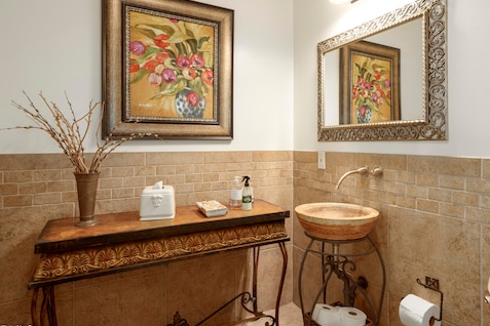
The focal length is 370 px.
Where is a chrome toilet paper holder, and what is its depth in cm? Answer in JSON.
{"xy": [434, 287], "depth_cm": 147.7}
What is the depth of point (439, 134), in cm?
146.4
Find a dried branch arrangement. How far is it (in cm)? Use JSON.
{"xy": [72, 131], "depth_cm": 158.5}
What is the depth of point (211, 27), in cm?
201.5
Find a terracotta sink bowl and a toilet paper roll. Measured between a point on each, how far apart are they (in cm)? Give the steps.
Terracotta sink bowl: at (336, 220), depth: about 151.2 cm
Toilet paper roll: at (419, 316), depth: about 139.0 cm
Offset across the image: about 44.0 cm
Depth offset = 151.2 - 139.0 = 12.2 cm
Distance = sqrt(offset across the image^2 + depth offset^2) = sqrt(44.0^2 + 12.2^2) = 45.7 cm
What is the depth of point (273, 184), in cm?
222.9
